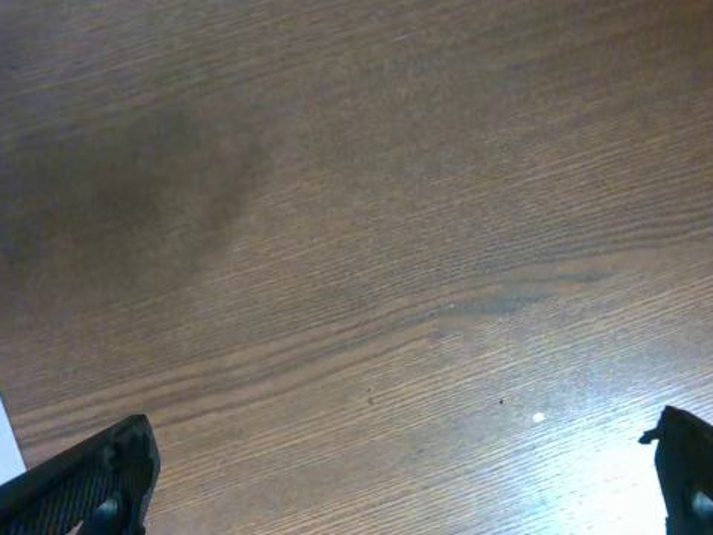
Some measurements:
Pixel [122, 501] is at a depth of 8.1 cm.
From where the picture was taken, pixel [245, 290] is about 26.5 cm away.
Seen from the camera, pixel [663, 406] lies at a depth of 25.5 cm.
The distance from the camera to pixel [222, 174] is 27.2 cm.
The segment joining pixel [663, 406] and pixel [222, 174] has a length of 27.6 cm.
